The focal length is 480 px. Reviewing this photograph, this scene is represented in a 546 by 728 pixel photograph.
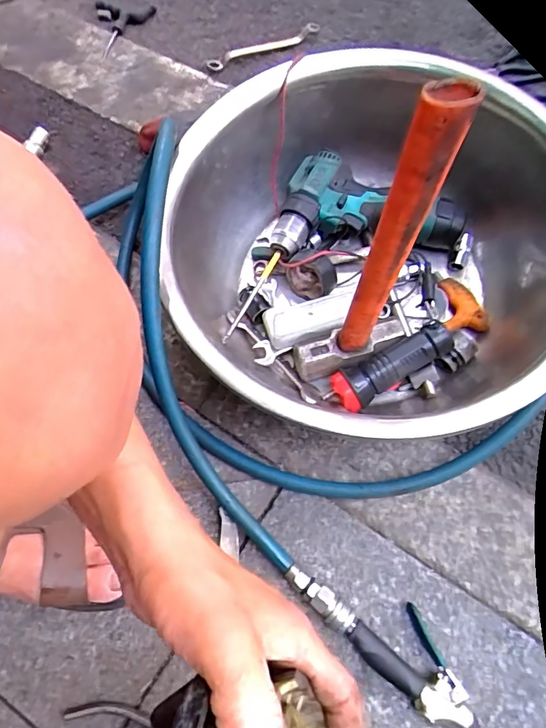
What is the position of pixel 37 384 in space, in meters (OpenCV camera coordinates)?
(-0.048, 0.004, 0.098)

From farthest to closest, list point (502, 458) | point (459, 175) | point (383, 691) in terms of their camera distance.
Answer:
1. point (459, 175)
2. point (502, 458)
3. point (383, 691)

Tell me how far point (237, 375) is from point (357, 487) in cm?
17.4

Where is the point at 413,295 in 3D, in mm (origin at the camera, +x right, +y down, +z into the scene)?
(164, -80, 560)

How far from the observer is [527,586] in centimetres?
45.3

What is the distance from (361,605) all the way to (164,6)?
92.7 centimetres

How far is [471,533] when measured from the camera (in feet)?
1.553

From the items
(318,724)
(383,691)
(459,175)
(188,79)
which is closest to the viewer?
(318,724)

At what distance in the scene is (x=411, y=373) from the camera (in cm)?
50.0

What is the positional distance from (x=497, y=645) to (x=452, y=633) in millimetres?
41

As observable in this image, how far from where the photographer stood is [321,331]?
0.516 metres

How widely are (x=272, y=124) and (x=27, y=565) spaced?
19.95 inches

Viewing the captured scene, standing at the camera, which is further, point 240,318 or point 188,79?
point 188,79

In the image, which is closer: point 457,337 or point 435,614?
point 435,614

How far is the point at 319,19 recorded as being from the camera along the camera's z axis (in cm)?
76.8

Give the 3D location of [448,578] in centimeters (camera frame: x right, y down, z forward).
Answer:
(16.7, 20.4, 45.5)

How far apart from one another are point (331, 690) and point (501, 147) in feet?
1.722

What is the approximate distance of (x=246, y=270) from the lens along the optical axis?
0.593 meters

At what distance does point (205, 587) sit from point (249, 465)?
27.2 centimetres

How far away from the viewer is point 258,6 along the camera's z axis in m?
0.778

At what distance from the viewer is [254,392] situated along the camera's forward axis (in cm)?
39.3

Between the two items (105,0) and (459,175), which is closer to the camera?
(459,175)

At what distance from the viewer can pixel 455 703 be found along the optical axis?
40.1 centimetres
